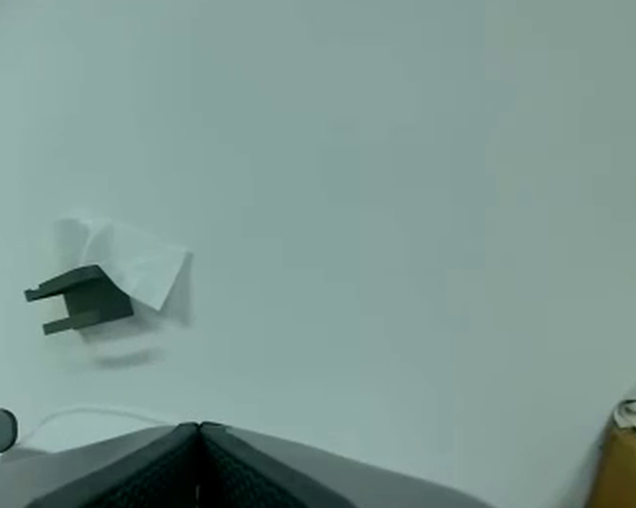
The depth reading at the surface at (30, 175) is 0.42 meters.
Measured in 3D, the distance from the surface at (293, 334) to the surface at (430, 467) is 0.30 meters.
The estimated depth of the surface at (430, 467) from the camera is 0.41 meters.
